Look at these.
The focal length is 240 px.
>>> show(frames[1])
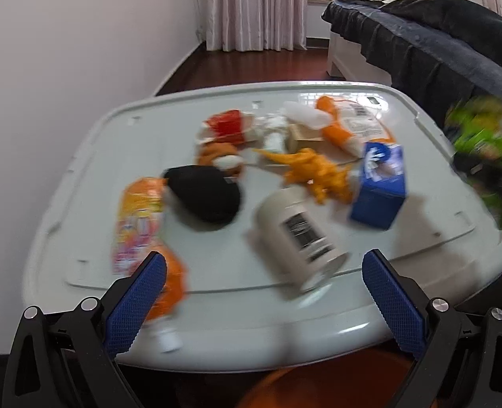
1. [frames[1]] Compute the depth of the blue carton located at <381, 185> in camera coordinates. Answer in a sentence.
The range from the camera to the blue carton located at <381, 185> is 19.5 centimeters.
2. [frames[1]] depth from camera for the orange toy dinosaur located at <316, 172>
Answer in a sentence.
The camera is separated from the orange toy dinosaur located at <316, 172> by 25.1 centimeters.
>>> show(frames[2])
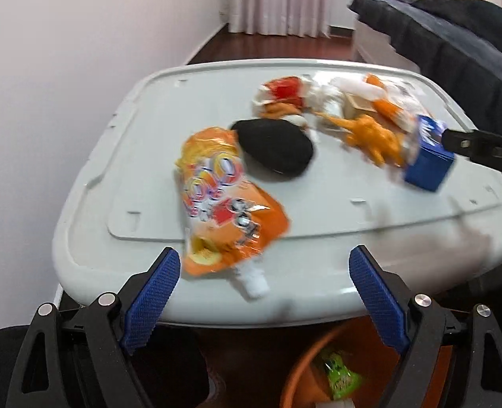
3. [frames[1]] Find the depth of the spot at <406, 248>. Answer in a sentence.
The distance between the camera and the spot at <406, 248> comes out to 20.9 centimeters.
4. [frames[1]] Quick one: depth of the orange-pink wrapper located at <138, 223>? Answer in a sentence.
The depth of the orange-pink wrapper located at <138, 223> is 19.5 centimeters.
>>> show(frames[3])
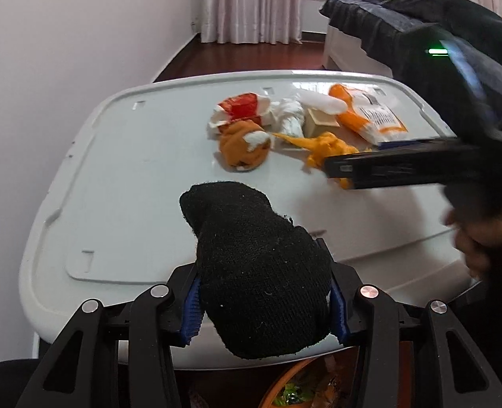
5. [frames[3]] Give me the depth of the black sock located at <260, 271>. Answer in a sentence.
The black sock located at <260, 271> is at a depth of 7.9 centimeters.
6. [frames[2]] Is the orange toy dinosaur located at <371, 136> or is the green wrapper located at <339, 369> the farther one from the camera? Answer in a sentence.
Ranking the orange toy dinosaur located at <371, 136> and the green wrapper located at <339, 369> by depth, the farther comes out as the green wrapper.
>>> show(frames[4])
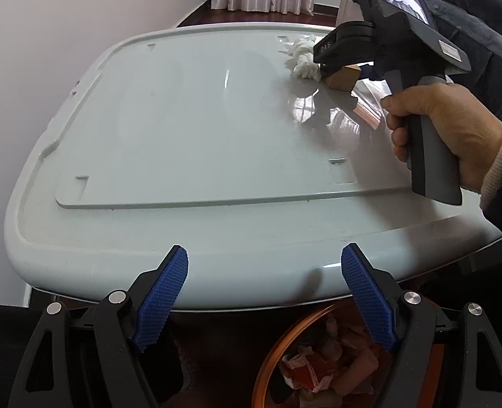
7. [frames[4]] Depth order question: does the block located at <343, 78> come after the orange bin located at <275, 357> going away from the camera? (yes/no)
yes
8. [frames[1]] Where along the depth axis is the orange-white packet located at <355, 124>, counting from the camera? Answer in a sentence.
Relative to the camera, the orange-white packet located at <355, 124> sits at a depth of 29.9 centimeters.
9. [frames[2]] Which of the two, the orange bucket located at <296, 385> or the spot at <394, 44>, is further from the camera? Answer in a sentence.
Comparing the spot at <394, 44> and the orange bucket located at <296, 385>, the more distant object is the spot at <394, 44>.
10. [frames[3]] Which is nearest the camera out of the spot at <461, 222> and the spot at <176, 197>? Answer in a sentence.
Measured from the camera, the closer of the spot at <461, 222> and the spot at <176, 197> is the spot at <461, 222>.
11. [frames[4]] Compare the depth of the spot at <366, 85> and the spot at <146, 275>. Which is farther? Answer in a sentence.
Looking at the spot at <366, 85> and the spot at <146, 275>, the one further back is the spot at <366, 85>.
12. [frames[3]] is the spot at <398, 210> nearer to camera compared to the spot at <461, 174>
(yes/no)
no
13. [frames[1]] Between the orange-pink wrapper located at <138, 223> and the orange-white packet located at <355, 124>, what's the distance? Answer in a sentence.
In the real scene, the orange-pink wrapper located at <138, 223> and the orange-white packet located at <355, 124> are separated by 29.1 centimeters, point to point.
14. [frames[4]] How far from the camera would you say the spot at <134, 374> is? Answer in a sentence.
The distance between the camera and the spot at <134, 374> comes out to 4.7 centimeters.
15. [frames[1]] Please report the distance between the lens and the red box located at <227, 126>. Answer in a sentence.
Measured from the camera, the red box located at <227, 126> is 31.4 centimeters away.
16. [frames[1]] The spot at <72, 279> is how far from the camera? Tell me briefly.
The camera depth at the spot at <72, 279> is 20.4 centimeters.
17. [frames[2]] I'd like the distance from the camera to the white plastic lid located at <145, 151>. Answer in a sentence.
The camera is separated from the white plastic lid located at <145, 151> by 28.3 centimeters.
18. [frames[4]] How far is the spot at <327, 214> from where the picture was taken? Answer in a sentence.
The z-distance from the camera to the spot at <327, 214> is 16.6 centimeters.
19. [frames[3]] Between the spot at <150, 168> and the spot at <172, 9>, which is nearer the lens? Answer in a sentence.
Of the spot at <150, 168> and the spot at <172, 9>, the one nearer the lens is the spot at <150, 168>.
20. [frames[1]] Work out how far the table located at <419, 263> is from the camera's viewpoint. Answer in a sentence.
From the lens, the table located at <419, 263> is about 19.6 centimeters away.
